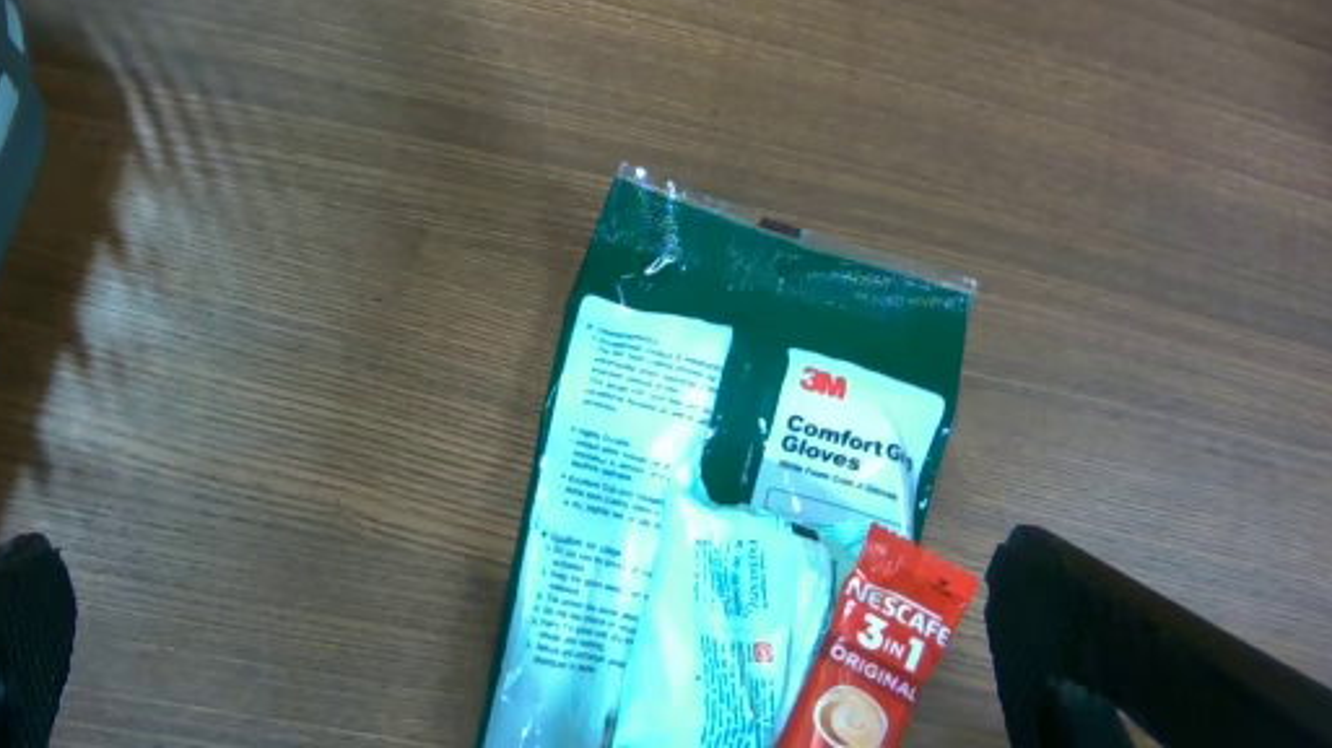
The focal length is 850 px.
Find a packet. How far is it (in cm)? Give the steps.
Location: (907, 593)
Opposite edges: (829, 636), (925, 682)
Apparent size = √((925 − 829)² + (682 − 636)²) = 106 px
True size ≈ 2.8 cm
Depth = focal length × true size / apparent size = 850 × 2.8 / 106 = 22.5 cm
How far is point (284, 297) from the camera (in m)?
0.28
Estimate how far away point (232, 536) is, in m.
0.26
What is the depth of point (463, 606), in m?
0.27
